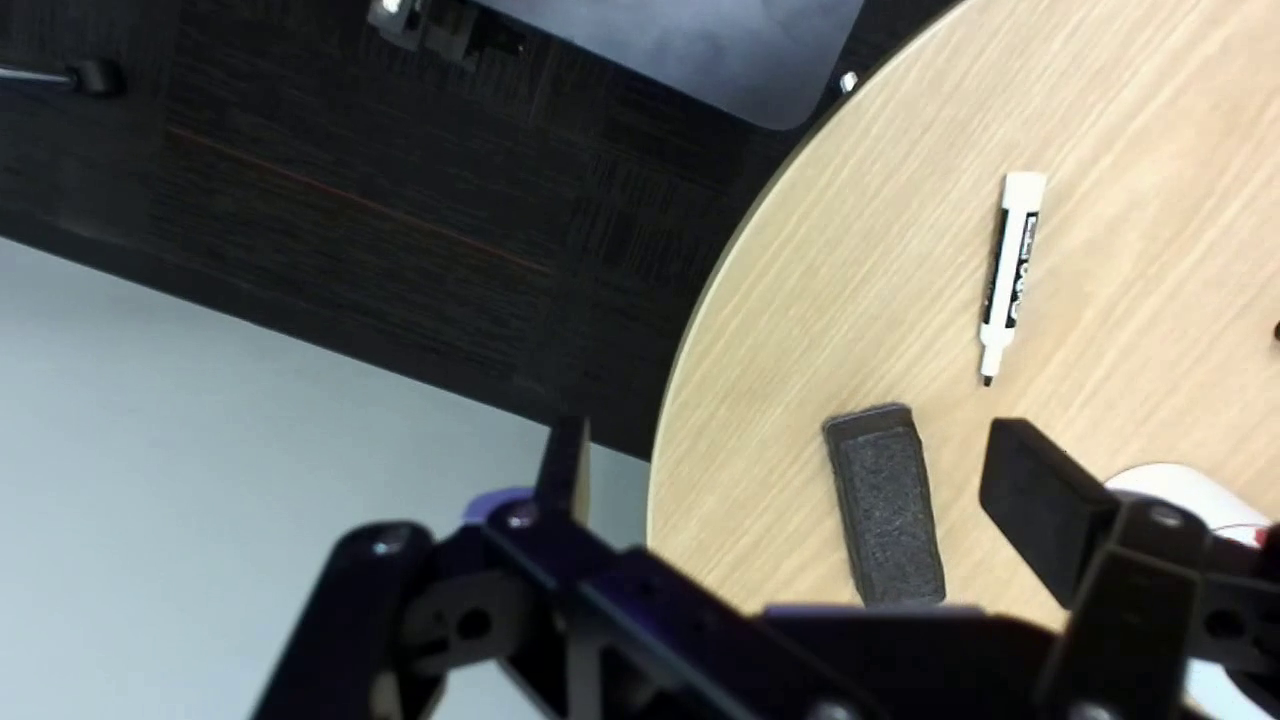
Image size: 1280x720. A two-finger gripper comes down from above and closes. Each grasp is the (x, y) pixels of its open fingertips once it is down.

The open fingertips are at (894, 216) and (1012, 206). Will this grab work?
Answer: No

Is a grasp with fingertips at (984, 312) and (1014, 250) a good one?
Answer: No

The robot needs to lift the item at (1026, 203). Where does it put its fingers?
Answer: [[966, 279], [1032, 284]]

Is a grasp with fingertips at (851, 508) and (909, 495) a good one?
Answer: No

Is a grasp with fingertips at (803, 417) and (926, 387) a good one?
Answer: No

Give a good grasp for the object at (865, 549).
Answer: [[821, 513], [940, 490]]

